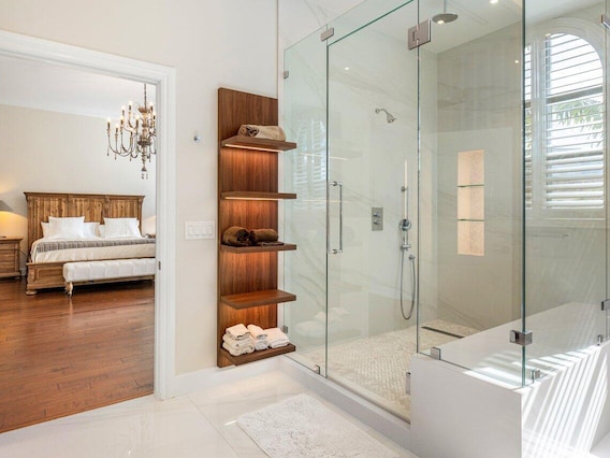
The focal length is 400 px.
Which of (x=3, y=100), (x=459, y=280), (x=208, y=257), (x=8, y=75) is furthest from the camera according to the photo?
(x=3, y=100)

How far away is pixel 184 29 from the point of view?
9.06ft

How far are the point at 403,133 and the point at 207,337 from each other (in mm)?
2000

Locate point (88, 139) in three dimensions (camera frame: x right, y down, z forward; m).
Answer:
(-4.38, -1.82, 8.27)

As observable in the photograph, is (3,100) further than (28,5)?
Yes

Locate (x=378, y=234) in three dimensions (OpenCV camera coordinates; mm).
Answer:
(549, 44, 2977)

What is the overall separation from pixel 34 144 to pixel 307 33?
22.0ft

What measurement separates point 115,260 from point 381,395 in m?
5.54

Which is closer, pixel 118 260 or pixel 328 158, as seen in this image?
pixel 328 158

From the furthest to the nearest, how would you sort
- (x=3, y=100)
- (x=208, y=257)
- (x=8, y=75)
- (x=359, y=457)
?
(x=3, y=100) > (x=8, y=75) > (x=208, y=257) > (x=359, y=457)

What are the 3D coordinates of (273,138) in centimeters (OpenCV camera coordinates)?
(-23, -65, 290)

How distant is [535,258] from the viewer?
1.94 metres

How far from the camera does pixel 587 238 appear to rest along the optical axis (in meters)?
2.37

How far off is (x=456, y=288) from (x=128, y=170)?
26.7 feet

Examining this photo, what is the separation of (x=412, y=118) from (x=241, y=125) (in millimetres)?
1239

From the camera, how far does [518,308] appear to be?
187 cm

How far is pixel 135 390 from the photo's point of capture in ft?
9.44

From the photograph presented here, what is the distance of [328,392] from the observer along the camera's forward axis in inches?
105

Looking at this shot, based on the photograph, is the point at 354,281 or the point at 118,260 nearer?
the point at 354,281

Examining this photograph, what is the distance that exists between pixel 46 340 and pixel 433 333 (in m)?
3.73

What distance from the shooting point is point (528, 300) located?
184cm

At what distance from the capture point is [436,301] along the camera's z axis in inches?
96.0

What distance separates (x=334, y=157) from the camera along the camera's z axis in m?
2.95
